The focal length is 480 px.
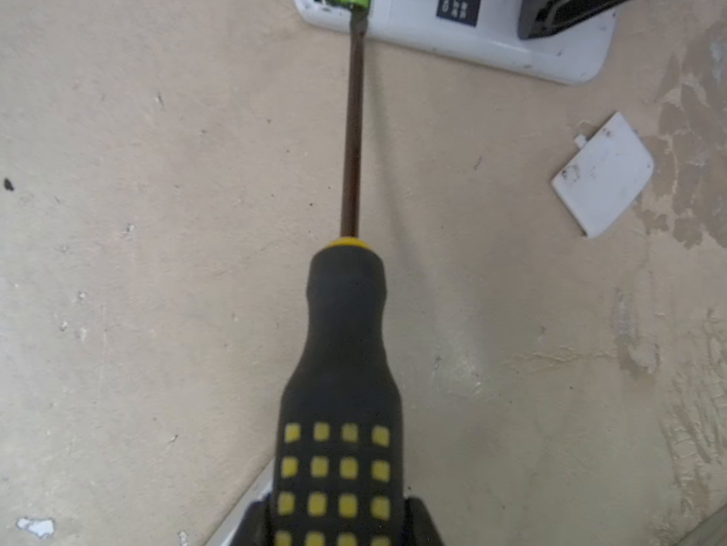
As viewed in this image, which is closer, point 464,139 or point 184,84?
point 184,84

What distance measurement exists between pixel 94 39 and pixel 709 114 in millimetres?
280

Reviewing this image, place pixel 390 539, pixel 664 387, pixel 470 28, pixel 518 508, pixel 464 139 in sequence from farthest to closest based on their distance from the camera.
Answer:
pixel 664 387, pixel 518 508, pixel 464 139, pixel 470 28, pixel 390 539

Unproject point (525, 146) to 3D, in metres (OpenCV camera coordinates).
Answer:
(0.070, -0.052, 0.212)

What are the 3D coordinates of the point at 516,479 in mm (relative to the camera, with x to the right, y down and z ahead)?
(68, 86, 221)

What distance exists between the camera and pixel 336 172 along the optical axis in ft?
0.597

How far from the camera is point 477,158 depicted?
0.204m

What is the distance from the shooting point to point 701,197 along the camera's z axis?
0.827 feet

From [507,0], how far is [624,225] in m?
0.115

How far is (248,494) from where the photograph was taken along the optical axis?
6.81 inches

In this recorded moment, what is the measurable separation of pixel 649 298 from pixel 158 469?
232 millimetres

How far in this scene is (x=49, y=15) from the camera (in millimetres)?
144

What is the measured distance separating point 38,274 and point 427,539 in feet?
0.465

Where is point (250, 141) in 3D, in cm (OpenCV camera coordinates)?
(-4.1, -4.4, 17.0)

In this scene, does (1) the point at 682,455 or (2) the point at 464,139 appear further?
(1) the point at 682,455

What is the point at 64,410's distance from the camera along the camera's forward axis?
0.502 feet

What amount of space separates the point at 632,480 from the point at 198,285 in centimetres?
22.6

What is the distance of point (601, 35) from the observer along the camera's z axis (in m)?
0.201

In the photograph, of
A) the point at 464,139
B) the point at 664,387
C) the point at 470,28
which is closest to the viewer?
the point at 470,28

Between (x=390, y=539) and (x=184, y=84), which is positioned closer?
(x=390, y=539)

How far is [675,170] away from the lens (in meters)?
0.245

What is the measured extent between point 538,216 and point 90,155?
17.9cm

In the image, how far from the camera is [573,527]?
235 millimetres
